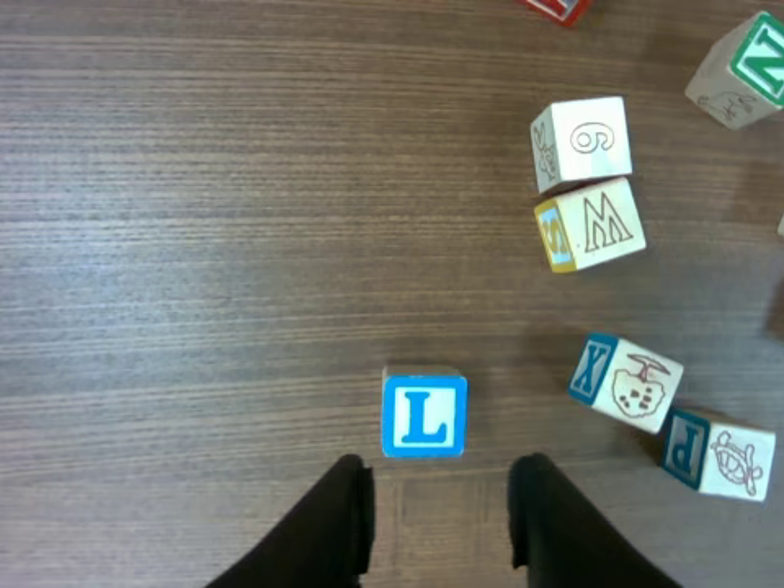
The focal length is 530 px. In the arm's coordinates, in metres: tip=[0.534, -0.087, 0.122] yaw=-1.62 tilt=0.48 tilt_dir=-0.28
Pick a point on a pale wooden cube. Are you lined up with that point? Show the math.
Pale wooden cube: at (580, 129)
Going straight down, the gripper lands at: (412, 390)
Error right in the image ≈ 0.063 m
Error up in the image ≈ 0.099 m
Image right, in the arm's axes = (cos(yaw), sin(yaw)) = (cos(-1.62), sin(-1.62)) = (-0.049, -0.999)
Image up, in the arm's axes = (-sin(yaw), cos(yaw)) = (0.999, -0.049)
Move = error right · image right + error up · image up = 0.063 · (-0.049, -0.999) + 0.099 · (0.999, -0.049) = (0.096, -0.068) m
New position = tip + move = (0.534, -0.087) + (0.096, -0.068) = (0.630, -0.155) m
Distance to move = √(0.096² + (-0.068)²) = 0.118 m
Lined up (within 0.02 m)? 0.118 ≥ 0.02, so no
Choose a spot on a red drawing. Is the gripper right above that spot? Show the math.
Red drawing: at (637, 389)
Going straight down, the gripper lands at: (412, 390)
Error right in the image ≈ 0.088 m
Error up in the image ≈ -0.001 m
Image right, in the arm's axes = (cos(yaw), sin(yaw)) = (cos(-1.62), sin(-1.62)) = (-0.049, -0.999)
Image up, in the arm's axes = (-sin(yaw), cos(yaw)) = (0.999, -0.049)
Move = error right · image right + error up · image up = 0.088 · (-0.049, -0.999) + (-0.001) · (0.999, -0.049) = (-0.005, -0.088) m
New position = tip + move = (0.534, -0.087) + (-0.005, -0.088) = (0.529, -0.175) m
Distance to move = √((-0.005)² + (-0.088)²) = 0.088 m
Lined up (within 0.02 m)? 0.088 ≥ 0.02, so no
